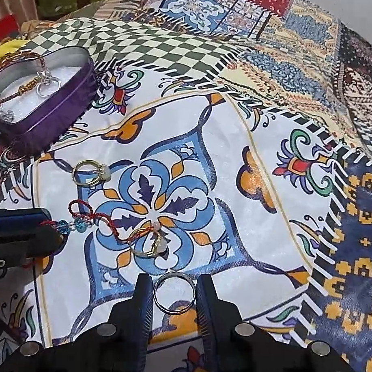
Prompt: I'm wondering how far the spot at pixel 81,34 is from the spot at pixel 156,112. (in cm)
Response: 19.4 cm

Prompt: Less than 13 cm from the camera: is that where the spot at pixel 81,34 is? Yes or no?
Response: no

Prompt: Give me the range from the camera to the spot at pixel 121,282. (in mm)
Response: That's 119 mm.

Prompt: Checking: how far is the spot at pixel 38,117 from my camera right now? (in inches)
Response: 5.7 in or so.

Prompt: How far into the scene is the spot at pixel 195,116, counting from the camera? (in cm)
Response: Depth: 16.1 cm.

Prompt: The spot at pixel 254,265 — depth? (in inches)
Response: 4.9 in from the camera.

